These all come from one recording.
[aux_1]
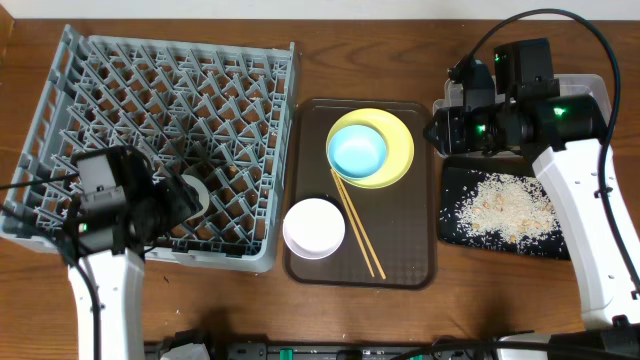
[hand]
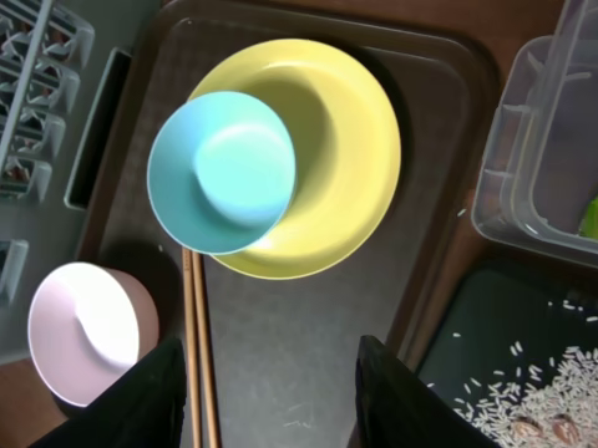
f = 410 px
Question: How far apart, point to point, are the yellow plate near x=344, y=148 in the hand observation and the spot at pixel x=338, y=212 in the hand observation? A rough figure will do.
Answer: 5 centimetres.

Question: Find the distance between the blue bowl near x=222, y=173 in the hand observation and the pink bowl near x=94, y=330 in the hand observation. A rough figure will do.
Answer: 19 centimetres.

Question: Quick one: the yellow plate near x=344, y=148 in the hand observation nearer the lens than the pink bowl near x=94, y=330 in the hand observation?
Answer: Yes.

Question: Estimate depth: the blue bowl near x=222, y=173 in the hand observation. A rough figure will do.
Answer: 34 centimetres.

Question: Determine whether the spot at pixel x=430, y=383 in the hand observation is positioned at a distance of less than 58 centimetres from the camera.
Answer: Yes.

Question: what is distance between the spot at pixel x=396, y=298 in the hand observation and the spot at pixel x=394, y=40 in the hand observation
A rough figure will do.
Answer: 19 centimetres.

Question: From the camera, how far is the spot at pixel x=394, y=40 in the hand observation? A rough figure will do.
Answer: 31 centimetres.

